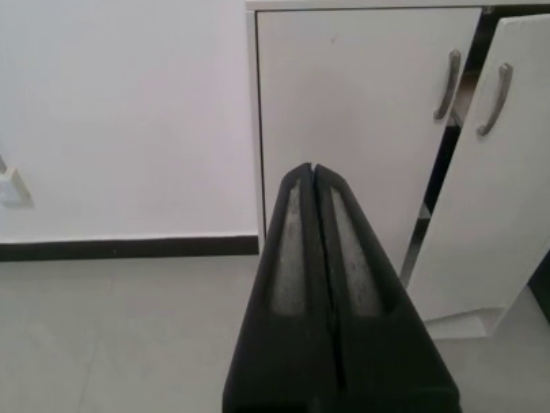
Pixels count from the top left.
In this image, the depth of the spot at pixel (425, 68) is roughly 51.0 centimeters.
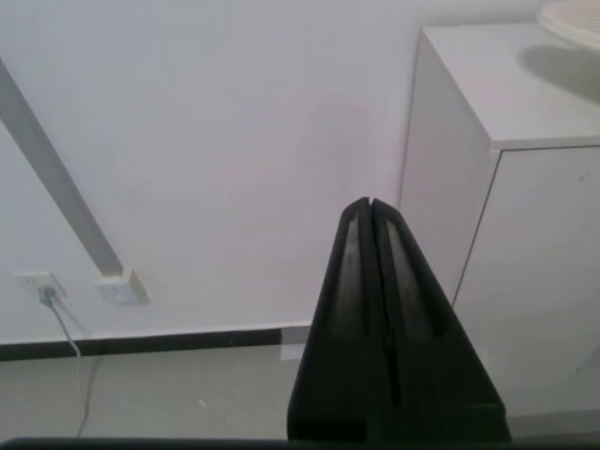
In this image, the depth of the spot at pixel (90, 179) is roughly 68.3 centimeters.
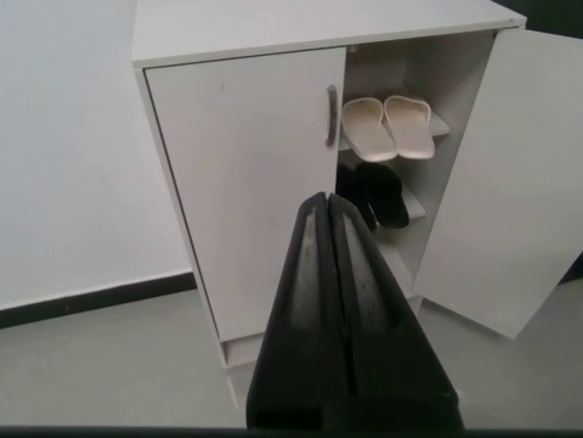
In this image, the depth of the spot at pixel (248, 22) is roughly 49.6 centimeters.
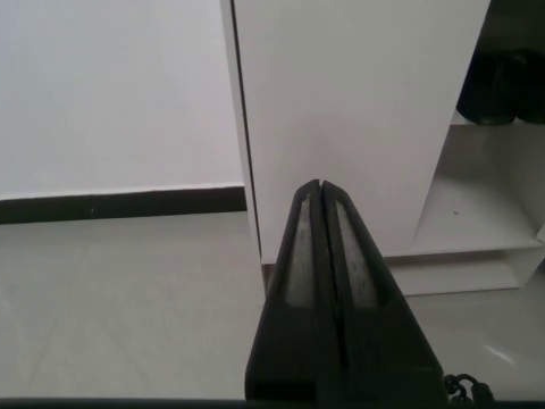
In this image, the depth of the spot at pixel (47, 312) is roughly 71.4 centimeters.
